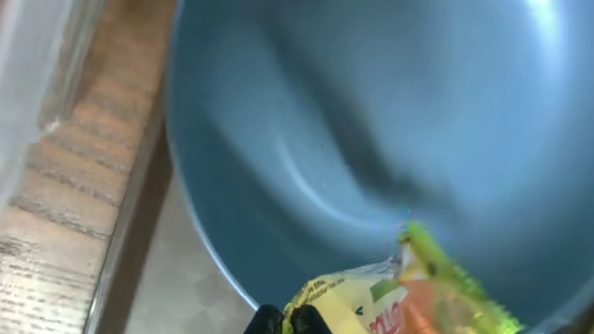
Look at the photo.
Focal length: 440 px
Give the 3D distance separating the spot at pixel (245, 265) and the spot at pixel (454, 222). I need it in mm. 112 mm
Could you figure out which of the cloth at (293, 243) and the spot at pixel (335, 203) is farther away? cloth not found
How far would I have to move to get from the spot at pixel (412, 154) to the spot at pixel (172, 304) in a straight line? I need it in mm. 125 mm
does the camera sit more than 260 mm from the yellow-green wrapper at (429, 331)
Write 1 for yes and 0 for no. 0
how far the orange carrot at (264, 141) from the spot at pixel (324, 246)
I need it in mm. no orange carrot in this image
